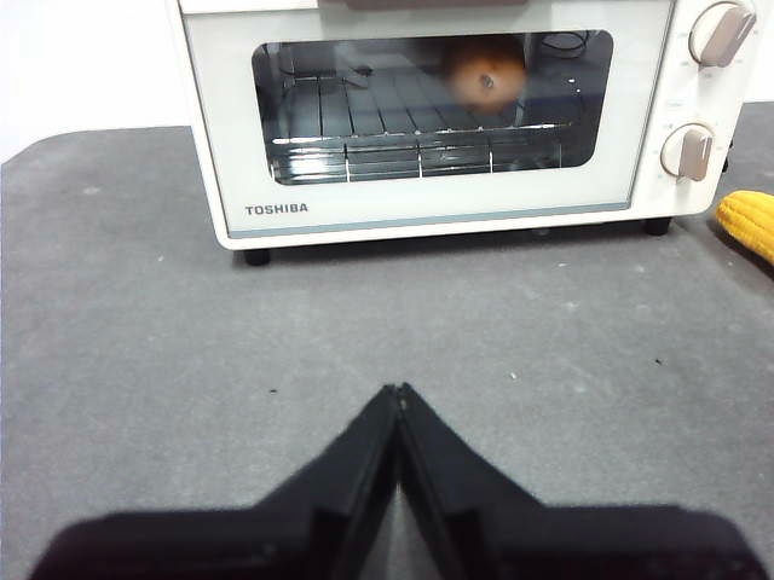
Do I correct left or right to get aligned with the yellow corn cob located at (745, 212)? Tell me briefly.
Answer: Confirmed: right.
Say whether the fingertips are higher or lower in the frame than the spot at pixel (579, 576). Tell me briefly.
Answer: The fingertips are higher in the frame.
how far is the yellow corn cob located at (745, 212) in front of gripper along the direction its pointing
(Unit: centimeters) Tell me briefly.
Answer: Estimated 29.9 cm.
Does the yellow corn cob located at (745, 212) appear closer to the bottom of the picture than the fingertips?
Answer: No.
